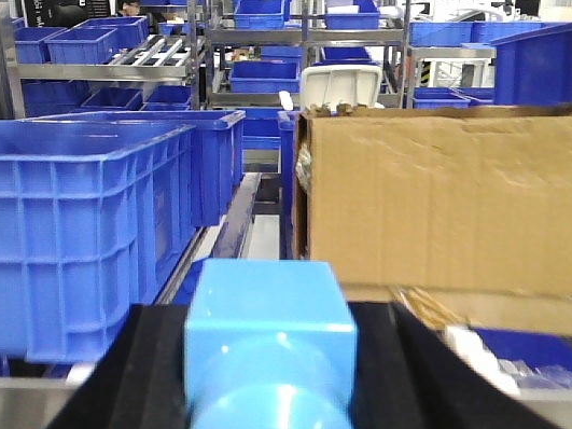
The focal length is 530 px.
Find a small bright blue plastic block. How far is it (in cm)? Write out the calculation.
Pixel: (271, 332)
Edge pixels: (185, 366), (354, 366)
Span in the image = 354 - 185 = 169 px
Actual span ≈ 2.9 cm
Depth = focal length · actual span / span in the image = 530 · 2.9 / 169 = 9.1 cm
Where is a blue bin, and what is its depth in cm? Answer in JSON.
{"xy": [535, 73], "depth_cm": 99.5}
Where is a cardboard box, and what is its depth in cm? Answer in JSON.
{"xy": [485, 198], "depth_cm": 46.2}
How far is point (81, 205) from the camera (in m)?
0.39
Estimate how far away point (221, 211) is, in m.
0.87
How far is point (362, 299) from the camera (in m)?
0.49
